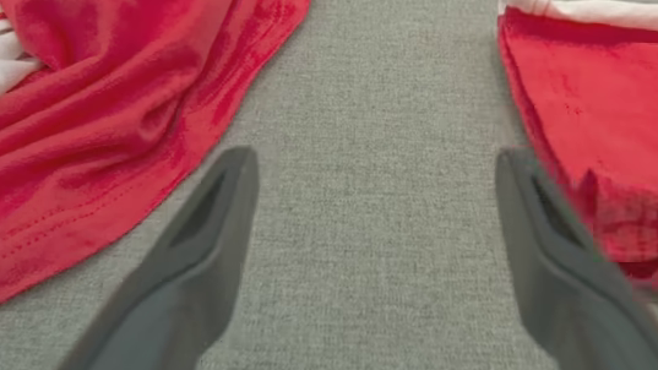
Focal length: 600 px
**Question:** Need the farther of the surface at x=22, y=87 and the surface at x=335, y=121 from the camera.
**Answer:** the surface at x=335, y=121

**Question:** Report the depth value at the surface at x=292, y=248.
**Answer:** Its depth is about 19.1 cm.

**Question:** How far does the camera sit from the surface at x=614, y=341?
**Answer:** 7.2 cm.

**Question:** From where this photo was taken, how far away is the surface at x=365, y=169?
**Answer:** Roughly 21.1 cm from the viewpoint.

**Question:** What distance is the surface at x=439, y=184 from the camera at?
**Answer:** 20.7 cm or so.

**Question:** From this vantage point, how far off is the surface at x=467, y=194?
**Answer:** Estimated at 20.4 cm.

